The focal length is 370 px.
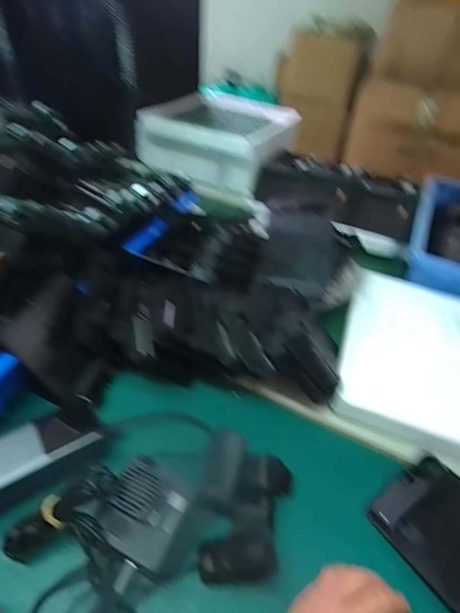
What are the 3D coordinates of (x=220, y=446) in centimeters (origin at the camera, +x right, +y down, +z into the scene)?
(-1.0, 14.3, 37.5)

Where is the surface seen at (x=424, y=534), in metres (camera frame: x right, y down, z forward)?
(0.190, 0.223, 0.360)

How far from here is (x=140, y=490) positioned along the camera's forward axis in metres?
0.330

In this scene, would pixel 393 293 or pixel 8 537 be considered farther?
pixel 393 293

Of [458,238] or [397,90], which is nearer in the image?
[458,238]

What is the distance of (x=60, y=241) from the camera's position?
0.432 m

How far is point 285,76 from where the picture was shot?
6.620 ft

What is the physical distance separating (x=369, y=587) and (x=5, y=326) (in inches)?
16.06

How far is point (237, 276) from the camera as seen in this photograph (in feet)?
1.704

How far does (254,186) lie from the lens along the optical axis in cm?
85.0

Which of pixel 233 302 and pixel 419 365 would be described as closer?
pixel 233 302

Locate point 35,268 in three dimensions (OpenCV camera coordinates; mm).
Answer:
(-221, -43, 418)

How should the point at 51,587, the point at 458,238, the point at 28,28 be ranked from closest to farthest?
the point at 51,587, the point at 458,238, the point at 28,28

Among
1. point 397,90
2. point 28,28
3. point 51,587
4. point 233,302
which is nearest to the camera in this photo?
point 51,587

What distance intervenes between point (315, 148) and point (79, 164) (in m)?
1.942

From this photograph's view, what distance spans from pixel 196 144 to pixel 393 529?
2.715ft

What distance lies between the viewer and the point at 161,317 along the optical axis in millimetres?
427

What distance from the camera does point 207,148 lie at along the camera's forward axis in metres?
0.870

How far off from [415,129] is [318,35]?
70.6cm

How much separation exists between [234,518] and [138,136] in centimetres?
89.6

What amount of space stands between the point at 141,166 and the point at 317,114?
1.738m

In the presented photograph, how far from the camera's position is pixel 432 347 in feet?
1.805

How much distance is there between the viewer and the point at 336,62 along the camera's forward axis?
1972 millimetres
